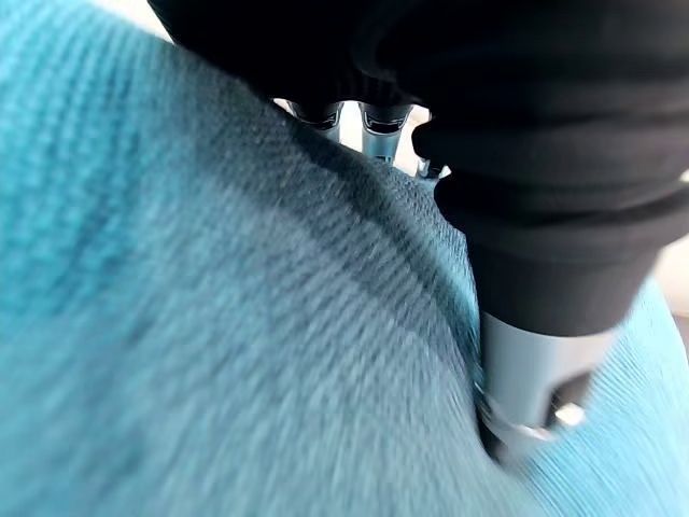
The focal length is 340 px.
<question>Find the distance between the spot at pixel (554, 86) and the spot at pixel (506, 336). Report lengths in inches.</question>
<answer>Somewhere around 1.8 inches.</answer>
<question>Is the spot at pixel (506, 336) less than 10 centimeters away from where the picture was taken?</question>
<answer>yes</answer>
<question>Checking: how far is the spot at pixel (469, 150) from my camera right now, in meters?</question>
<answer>Maybe 0.058 meters.</answer>
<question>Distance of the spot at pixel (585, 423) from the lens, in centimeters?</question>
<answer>Depth: 9.5 centimeters.</answer>
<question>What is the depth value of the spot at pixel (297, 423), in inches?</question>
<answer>2.3 inches.</answer>
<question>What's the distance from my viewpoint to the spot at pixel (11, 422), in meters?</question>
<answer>About 0.038 meters from the camera.</answer>
